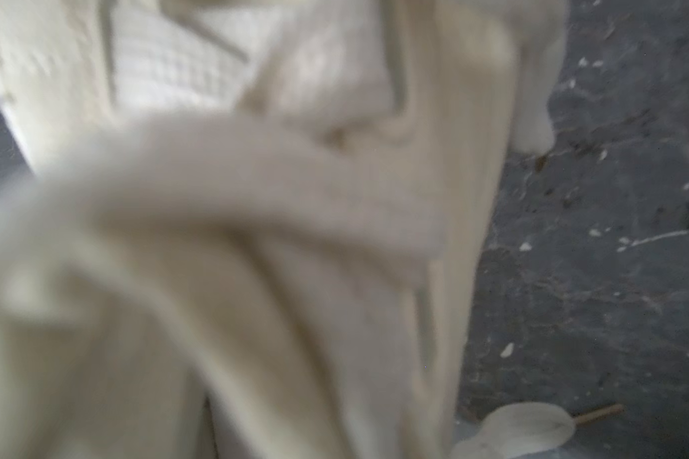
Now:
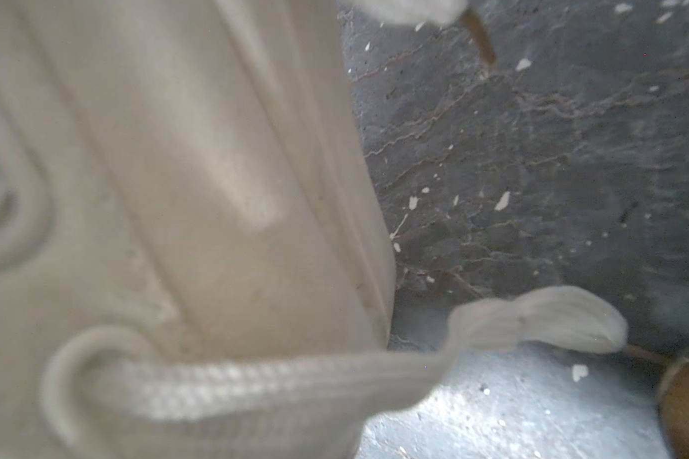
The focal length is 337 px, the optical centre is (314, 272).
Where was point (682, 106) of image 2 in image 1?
[635, 311]
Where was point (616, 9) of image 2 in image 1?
[591, 232]
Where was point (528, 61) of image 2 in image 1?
[529, 246]
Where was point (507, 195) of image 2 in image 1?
[511, 345]
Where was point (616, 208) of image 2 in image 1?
[595, 374]
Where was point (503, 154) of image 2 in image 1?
[508, 311]
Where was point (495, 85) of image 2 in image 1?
[502, 255]
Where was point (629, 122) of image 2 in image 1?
[602, 312]
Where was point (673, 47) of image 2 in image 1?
[627, 270]
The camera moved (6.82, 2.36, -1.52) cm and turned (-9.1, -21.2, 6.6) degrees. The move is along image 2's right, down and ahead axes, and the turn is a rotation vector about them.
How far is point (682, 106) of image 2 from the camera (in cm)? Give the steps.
Match in image 1: (635, 311)
Lens distortion: small, but non-square pixels can throw off triangulation
Depth ≈ 9.6 cm
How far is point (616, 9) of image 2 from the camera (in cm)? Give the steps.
Match in image 1: (591, 232)
Lens distortion: small, but non-square pixels can throw off triangulation
Depth ≈ 10.3 cm
